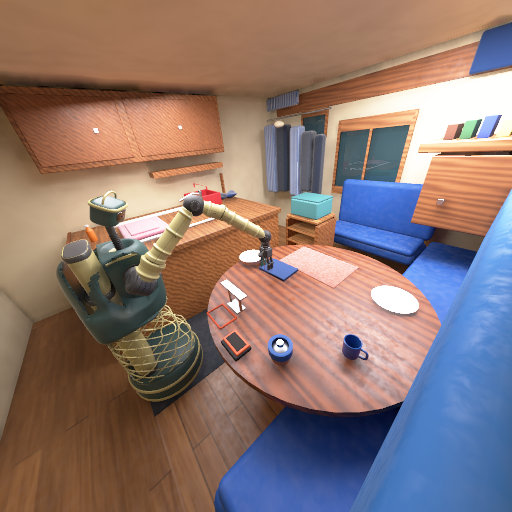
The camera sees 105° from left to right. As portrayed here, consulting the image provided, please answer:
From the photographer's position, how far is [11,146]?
5.897 feet

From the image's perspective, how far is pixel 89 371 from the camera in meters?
1.738

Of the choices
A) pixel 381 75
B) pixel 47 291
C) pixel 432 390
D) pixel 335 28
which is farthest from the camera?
pixel 47 291

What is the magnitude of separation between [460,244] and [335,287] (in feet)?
6.365

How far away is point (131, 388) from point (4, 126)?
2.560 m

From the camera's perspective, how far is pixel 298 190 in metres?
3.111

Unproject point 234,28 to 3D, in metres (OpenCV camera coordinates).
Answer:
(-0.133, -1.411, 1.205)

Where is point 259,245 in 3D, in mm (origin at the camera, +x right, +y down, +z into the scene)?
(43, -129, 2395)

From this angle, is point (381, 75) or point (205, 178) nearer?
point (381, 75)

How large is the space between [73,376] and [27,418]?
0.317 m

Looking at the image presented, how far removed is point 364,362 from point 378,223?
211.2 cm

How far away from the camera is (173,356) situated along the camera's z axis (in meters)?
1.398

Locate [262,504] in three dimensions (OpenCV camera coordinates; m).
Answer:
(0.022, 0.856, 0.669)

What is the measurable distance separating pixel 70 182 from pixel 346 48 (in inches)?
117.80

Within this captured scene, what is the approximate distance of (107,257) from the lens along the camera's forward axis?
101.8cm

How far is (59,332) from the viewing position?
2.166m

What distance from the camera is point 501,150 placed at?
1.206 metres

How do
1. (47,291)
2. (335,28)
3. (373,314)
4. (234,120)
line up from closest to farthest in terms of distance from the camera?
(373,314) → (335,28) → (47,291) → (234,120)

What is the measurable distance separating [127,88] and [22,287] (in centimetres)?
247.7

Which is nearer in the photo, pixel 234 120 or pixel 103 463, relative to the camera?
pixel 103 463

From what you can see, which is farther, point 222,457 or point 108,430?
point 108,430

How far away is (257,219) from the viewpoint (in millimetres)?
2188

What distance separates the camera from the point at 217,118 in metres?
2.550
